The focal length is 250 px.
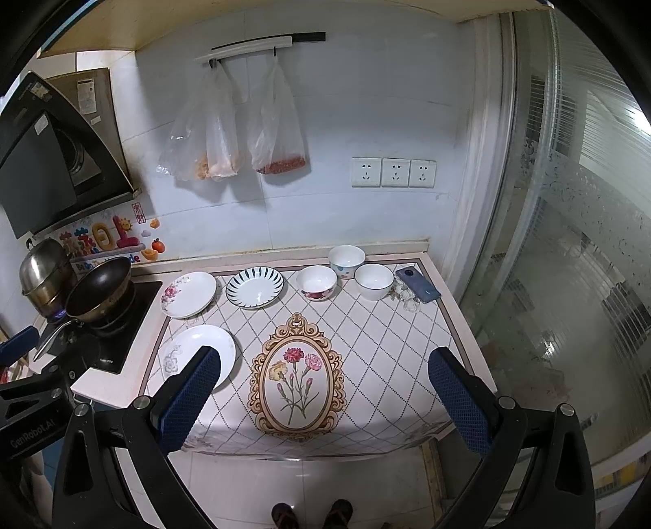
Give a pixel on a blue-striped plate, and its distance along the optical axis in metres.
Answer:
(254, 287), 0.785 metres

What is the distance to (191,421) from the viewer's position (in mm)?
80

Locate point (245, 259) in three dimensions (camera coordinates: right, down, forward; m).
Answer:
(-0.279, -0.058, 0.867)

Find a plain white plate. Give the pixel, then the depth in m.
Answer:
(203, 337), 0.630 m

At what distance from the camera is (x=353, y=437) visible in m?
0.49

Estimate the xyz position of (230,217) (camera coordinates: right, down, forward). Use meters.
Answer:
(-0.305, -0.189, 0.767)

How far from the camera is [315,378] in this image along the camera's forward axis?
543 millimetres

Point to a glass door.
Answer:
(570, 243)

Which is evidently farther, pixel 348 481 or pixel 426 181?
pixel 348 481

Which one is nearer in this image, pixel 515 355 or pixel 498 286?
pixel 515 355

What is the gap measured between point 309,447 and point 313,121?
0.85 m

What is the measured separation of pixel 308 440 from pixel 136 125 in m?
0.99

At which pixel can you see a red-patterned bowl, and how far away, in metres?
(316, 282), 0.768 metres

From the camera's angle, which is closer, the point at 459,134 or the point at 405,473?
the point at 459,134

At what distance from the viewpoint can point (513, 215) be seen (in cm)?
53.8

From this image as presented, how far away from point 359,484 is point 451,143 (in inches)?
56.36

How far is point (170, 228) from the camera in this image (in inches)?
30.21

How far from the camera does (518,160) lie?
18.53 inches

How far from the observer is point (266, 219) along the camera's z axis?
2.575ft

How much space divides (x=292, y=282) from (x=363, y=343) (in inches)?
12.08

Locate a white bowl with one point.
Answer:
(374,281)

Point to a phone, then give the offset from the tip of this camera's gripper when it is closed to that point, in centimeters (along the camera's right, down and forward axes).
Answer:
(419, 285), offset (29.5, -0.9, 62.2)

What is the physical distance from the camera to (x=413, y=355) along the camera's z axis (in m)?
0.57
